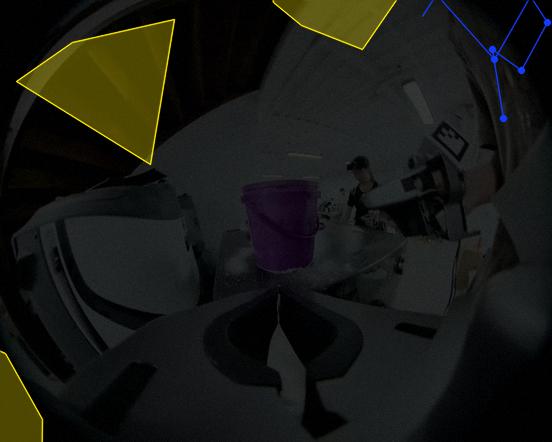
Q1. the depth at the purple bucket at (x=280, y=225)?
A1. 8.5 inches

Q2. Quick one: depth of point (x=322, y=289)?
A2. 7.3 inches

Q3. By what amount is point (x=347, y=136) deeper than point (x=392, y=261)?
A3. 99.4 inches

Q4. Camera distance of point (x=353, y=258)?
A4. 10.4 inches

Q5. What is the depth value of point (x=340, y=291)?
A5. 8.0 inches

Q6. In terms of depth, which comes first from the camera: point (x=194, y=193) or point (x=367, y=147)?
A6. point (x=194, y=193)

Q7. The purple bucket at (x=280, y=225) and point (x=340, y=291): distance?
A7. 6.2 inches

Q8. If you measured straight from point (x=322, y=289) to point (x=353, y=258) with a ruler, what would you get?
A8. 5.2 inches

